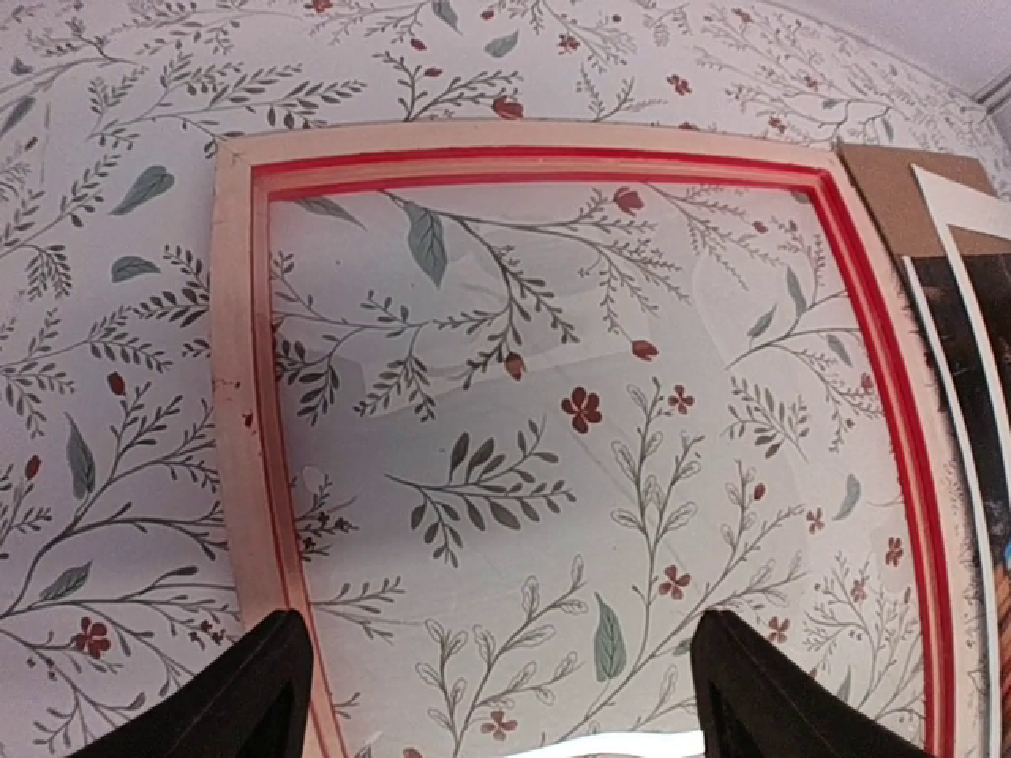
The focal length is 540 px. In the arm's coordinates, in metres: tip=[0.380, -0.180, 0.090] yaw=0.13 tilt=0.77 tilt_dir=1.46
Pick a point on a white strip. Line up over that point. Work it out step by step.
White strip: at (910, 269)
Spot straight below the gripper: (445, 592)
Gap right in the picture ≈ 0.293 m
Gap up in the picture ≈ 0.168 m
Picture right, in the arm's axes = (cos(yaw), sin(yaw)) = (cos(0.13), sin(0.13)) = (0.992, 0.130)
Picture up, in the arm's axes = (-sin(yaw), cos(yaw)) = (-0.130, 0.992)
Move = gap right × picture right + gap up × picture up = 0.293 × (0.992, 0.130) + 0.168 × (-0.130, 0.992) = (0.269, 0.205) m
Goal = tip + move = (0.380, -0.180) + (0.269, 0.205) = (0.649, 0.025) m
Length of the move = √(0.269² + 0.205²) = 0.338 m
Lined up before moving (within 0.02 m)? 0.338 ≥ 0.02, so no
